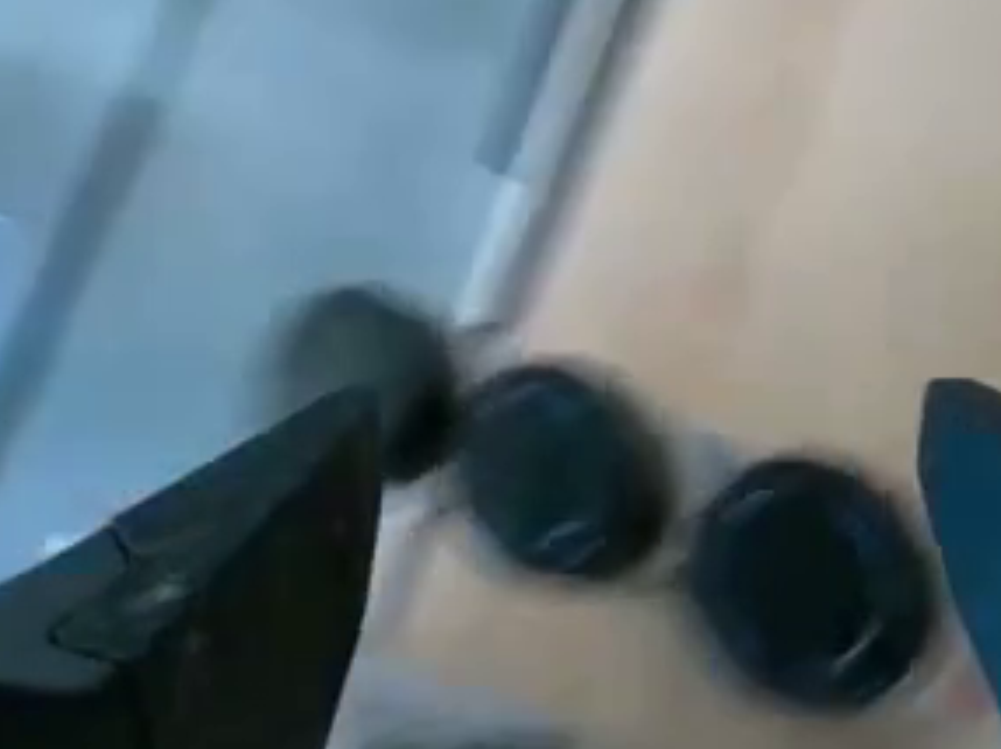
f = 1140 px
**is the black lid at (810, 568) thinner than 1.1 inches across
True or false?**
false

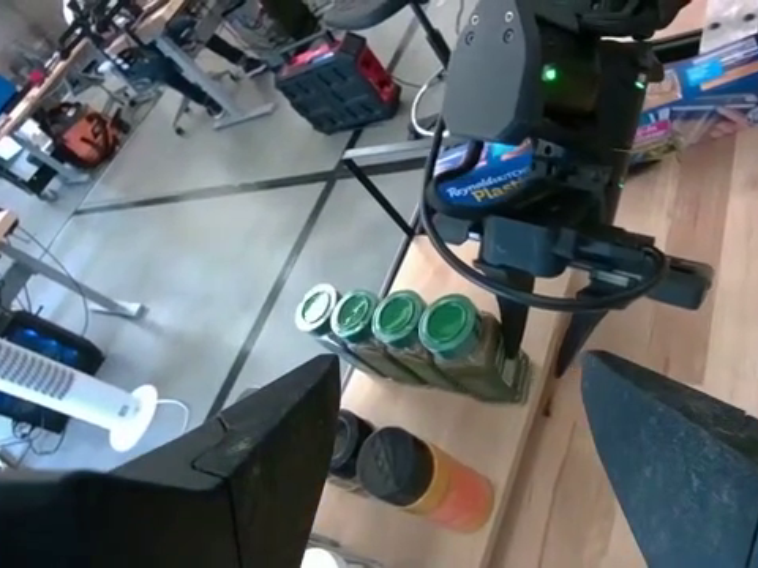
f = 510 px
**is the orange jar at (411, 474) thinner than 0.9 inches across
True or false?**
false

